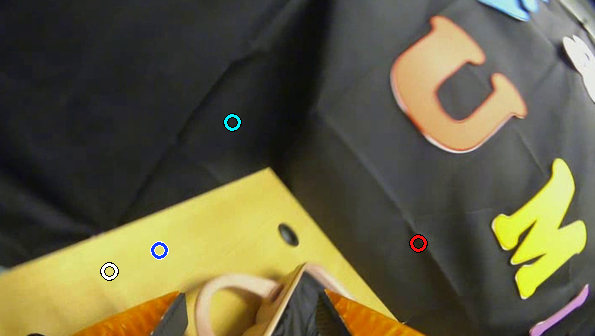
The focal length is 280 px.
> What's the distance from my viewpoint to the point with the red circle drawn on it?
about 51.8 cm
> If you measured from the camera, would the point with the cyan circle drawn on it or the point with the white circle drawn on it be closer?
the point with the white circle drawn on it
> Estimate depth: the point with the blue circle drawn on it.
about 23.2 cm
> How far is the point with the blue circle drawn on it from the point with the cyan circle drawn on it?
about 38.6 cm
